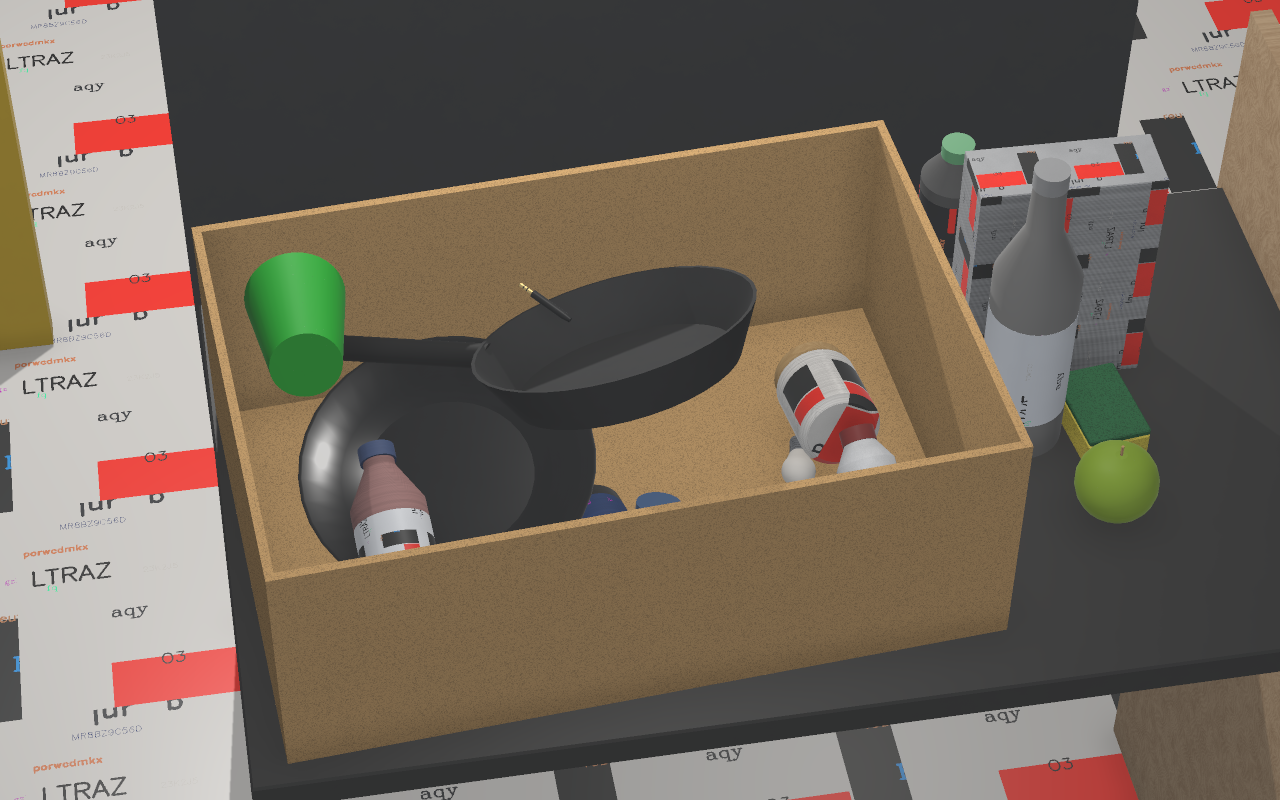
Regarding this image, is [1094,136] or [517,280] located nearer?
[517,280]

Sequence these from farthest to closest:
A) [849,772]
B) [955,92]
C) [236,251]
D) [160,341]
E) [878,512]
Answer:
1. [160,341]
2. [849,772]
3. [955,92]
4. [236,251]
5. [878,512]

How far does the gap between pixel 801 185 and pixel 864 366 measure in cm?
18.4

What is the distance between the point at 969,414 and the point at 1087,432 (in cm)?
17.8

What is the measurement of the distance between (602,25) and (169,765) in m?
1.026

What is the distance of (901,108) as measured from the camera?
125.83 inches

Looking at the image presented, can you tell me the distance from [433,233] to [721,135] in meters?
0.669

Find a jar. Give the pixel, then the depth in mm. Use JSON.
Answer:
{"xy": [822, 398], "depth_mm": 2561}

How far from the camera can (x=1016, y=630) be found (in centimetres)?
250.6

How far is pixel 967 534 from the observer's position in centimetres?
240.6

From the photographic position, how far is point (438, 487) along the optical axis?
8.221ft

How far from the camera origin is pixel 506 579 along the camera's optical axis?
7.580 ft

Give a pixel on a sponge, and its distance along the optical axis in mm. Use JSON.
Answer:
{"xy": [1101, 409], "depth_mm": 2636}

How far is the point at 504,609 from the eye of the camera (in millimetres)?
2335

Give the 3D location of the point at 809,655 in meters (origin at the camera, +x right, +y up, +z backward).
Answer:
(0.138, -0.208, -2.467)

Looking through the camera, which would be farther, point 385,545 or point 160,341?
point 160,341

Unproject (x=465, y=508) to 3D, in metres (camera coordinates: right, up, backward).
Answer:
(-0.144, -0.089, -2.495)

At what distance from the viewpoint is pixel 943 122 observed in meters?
3.221

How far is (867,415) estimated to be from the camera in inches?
101.26
